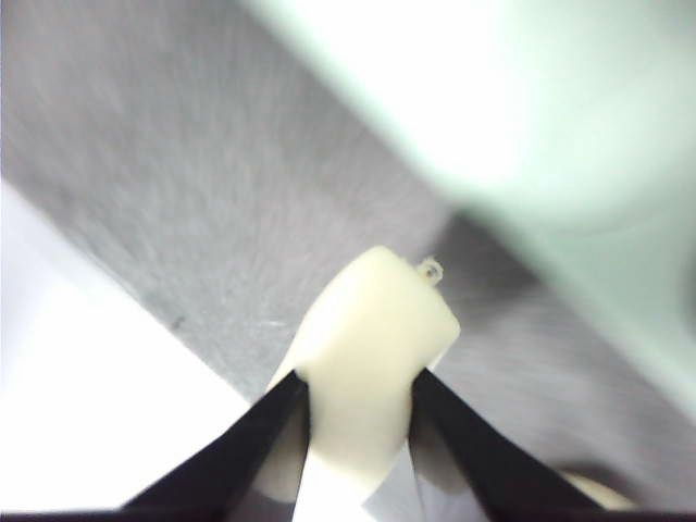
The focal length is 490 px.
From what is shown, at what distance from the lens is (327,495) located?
113mm

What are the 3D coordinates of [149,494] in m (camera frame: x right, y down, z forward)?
(-0.030, 0.034, 0.071)

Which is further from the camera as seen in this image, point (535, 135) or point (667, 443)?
point (667, 443)

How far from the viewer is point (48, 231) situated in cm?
24.7

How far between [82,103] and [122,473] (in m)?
0.198

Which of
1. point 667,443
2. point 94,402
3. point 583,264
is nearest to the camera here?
point 583,264

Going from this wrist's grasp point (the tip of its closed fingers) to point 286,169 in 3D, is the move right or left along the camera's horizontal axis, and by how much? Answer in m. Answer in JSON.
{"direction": "left", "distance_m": 0.031}

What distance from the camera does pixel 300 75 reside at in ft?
0.645

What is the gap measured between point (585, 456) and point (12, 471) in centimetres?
32.3

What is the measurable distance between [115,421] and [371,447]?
214 millimetres

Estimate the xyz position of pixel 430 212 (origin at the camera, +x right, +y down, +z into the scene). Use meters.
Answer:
(0.030, -0.019, 0.199)

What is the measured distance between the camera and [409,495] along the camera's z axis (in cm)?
23.7

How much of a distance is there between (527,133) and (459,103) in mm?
25

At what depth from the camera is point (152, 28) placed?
0.207 m

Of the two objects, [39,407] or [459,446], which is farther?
[39,407]

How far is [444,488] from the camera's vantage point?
0.087m

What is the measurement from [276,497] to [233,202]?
15.3cm

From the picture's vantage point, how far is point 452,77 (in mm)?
163

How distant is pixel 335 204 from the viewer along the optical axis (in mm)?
208

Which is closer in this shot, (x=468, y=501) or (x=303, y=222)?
(x=468, y=501)

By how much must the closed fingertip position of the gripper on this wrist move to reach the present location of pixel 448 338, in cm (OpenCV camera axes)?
(2.2, -0.9, 0.2)

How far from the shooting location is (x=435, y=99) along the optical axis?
0.170 meters

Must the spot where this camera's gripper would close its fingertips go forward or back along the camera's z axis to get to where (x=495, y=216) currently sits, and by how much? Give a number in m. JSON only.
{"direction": "forward", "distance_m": 0.063}

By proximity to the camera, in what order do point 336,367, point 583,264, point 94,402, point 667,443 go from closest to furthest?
point 336,367 < point 583,264 < point 667,443 < point 94,402

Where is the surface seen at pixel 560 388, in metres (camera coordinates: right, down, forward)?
(0.085, 0.054, 0.206)

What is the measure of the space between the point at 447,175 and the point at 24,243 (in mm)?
217

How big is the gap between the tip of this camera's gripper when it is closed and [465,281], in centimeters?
9.4
